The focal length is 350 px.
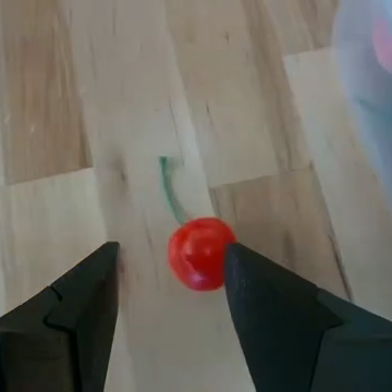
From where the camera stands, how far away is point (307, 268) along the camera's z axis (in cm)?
14.1

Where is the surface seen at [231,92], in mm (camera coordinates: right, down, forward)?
(14, -44, 152)

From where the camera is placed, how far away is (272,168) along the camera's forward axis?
149 millimetres

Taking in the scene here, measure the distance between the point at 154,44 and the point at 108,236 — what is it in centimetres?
8.5

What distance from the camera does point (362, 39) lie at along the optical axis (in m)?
0.159

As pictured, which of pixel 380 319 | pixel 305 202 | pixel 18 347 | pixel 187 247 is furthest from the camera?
pixel 305 202

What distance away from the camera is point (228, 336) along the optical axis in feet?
0.448

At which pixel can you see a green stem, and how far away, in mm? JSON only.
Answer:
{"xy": [169, 191], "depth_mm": 142}

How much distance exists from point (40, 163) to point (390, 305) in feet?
0.484

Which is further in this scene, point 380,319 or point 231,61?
point 231,61

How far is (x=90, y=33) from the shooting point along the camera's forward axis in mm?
149

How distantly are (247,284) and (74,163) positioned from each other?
8.8 centimetres

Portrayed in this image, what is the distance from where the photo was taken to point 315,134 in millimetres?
152

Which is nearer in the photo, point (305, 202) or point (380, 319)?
point (380, 319)

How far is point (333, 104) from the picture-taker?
15.4 centimetres

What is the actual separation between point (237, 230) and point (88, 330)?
8.6 cm

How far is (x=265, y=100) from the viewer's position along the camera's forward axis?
153 millimetres

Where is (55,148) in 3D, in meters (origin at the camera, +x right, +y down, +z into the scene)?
(-0.059, -0.020, 0.140)
